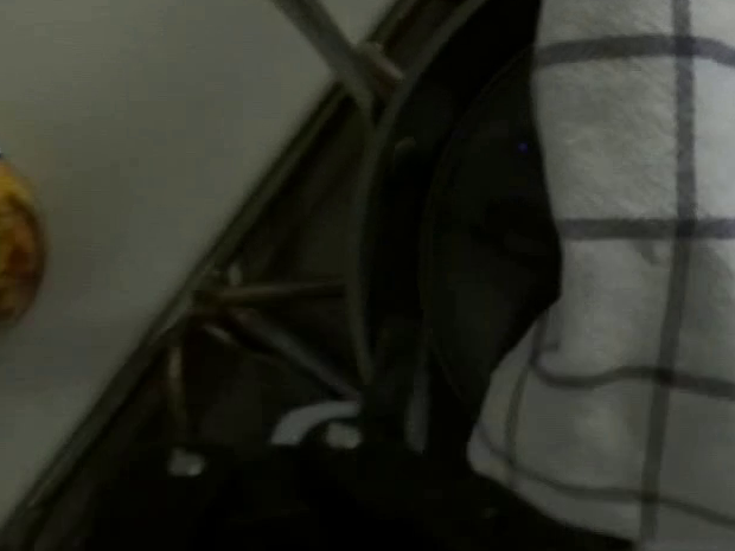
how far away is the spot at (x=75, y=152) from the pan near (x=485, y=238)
Around 16 centimetres.
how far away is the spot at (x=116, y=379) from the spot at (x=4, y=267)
Around 7 centimetres.
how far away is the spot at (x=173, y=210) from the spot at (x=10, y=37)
Around 8 centimetres.
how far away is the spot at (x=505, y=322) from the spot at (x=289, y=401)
Around 10 centimetres.
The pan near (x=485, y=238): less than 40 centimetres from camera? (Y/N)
Y
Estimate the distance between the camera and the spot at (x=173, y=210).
33 centimetres.
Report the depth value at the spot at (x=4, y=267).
Roughly 30 centimetres from the viewpoint.
